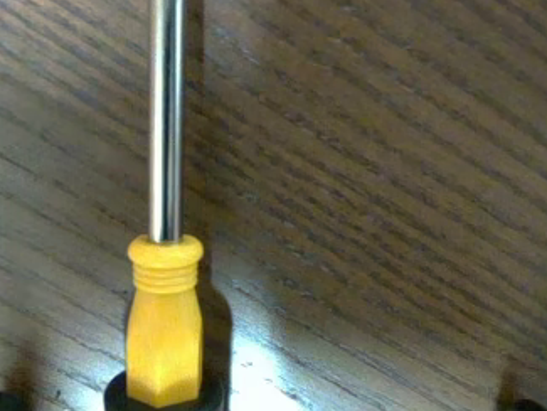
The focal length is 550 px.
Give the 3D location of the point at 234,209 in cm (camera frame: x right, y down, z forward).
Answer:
(-0.6, 0.1, 8.6)

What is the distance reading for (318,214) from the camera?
86 mm

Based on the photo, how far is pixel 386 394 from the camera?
9.4cm

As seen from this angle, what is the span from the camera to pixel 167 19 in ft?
0.251

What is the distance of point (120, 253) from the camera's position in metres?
0.087

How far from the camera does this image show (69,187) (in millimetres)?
85

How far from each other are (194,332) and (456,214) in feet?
0.146

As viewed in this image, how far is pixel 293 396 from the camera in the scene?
0.307 ft

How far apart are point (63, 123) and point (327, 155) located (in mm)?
40

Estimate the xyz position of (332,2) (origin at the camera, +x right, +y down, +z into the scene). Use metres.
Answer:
(0.008, -0.029, 0.079)

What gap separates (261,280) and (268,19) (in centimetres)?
4.0

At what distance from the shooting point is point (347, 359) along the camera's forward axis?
0.092 metres

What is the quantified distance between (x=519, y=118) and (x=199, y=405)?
0.064 meters

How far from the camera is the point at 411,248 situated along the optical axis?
8.8 centimetres

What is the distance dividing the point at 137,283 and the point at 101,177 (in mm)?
18

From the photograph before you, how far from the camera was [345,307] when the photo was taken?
0.295 feet

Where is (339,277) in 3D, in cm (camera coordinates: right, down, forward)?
(1.1, 1.2, 8.9)

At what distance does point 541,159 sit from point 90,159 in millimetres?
69
